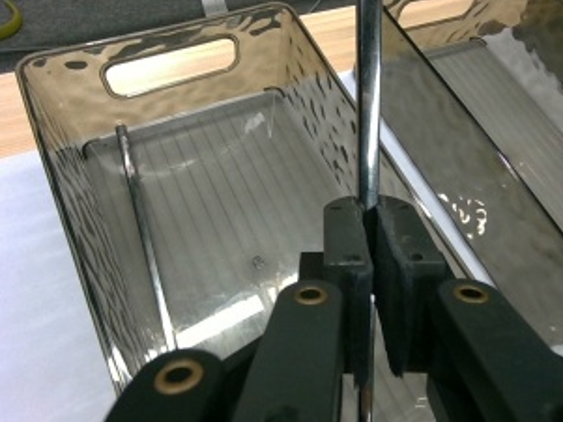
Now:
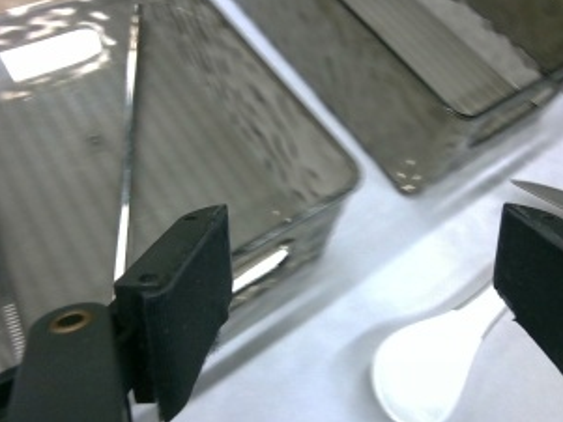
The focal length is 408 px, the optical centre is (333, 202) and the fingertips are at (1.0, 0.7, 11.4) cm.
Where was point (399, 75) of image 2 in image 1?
out of view
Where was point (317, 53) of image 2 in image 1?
[466, 194]
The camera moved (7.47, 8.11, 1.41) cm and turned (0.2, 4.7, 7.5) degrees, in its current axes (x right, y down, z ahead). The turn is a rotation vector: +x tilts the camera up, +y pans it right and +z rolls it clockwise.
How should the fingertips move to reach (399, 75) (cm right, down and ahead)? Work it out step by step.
Same point in image 1: out of view, so can't triangulate
Depth ≈ 20.7 cm
Right of the camera = (x - centre x) · depth / focal length = (399 - 333) · 20.7 / 408 = 3.3 cm
Down from the camera = (y - centre y) · depth / focal length = (75 - 202) · 20.7 / 408 = -6.4 cm
Offset = (right, down, depth) - fingertips = (3.3, -6.4, 20.7) - (1.0, 0.7, 11.4) = (2.3, -7.1, 9.3) cm
If I closed now, would that point be between the fingertips? no
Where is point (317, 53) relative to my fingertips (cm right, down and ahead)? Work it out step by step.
Same point in image 1: (466, 194)
Lens distortion: small
Without the rotation = (466, 194) rotated by (-0.2, -4.7, -7.5) degrees = (428, 181)
Parallax in y = 181 - 53 = 128 px
Pixels from centre = 181 - 202 = -21 px
Depth = (focal length · move down - pixels from centre · move ahead) / parallax = (408 · 8.11 - (-21) · 1.41) / 128 = (3308.88 - (-29.61)) / 128 = 3338.49 / 128 = 26.1 cm
Right of the camera = (x - centre x) · depth / focal length = (317 - 333) · 26.1 / 408 = -1.0 cm
Down from the camera = (y - centre y) · depth / focal length = (53 - 202) · 26.1 / 408 = -9.5 cm
Offset = (right, down, depth) - fingertips = (-1.0, -9.5, 26.1) - (1.0, 0.7, 11.4) = (-2.0, -10.2, 14.7) cm
If I closed now, would that point be between the fingertips? no
